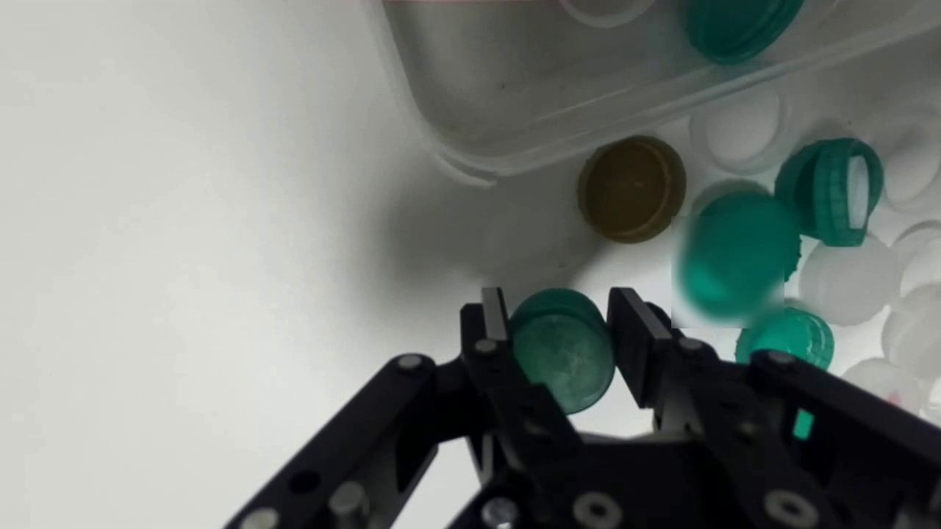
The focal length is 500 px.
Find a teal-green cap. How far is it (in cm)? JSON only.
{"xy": [565, 360], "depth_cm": 15.5}
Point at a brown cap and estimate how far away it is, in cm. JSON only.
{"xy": [631, 189], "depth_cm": 19.3}
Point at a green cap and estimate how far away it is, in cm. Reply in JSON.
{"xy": [738, 26], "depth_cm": 17.5}
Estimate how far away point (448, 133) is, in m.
0.182
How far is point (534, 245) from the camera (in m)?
0.198
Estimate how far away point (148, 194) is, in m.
0.173
